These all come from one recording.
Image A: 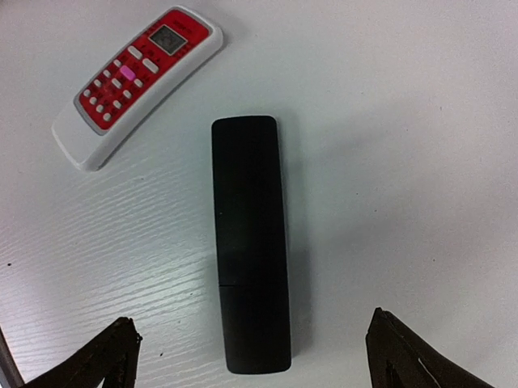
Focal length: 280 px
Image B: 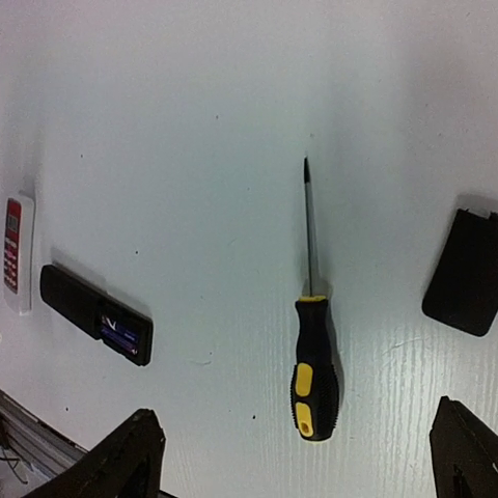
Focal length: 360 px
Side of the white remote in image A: left.
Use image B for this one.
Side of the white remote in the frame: left.
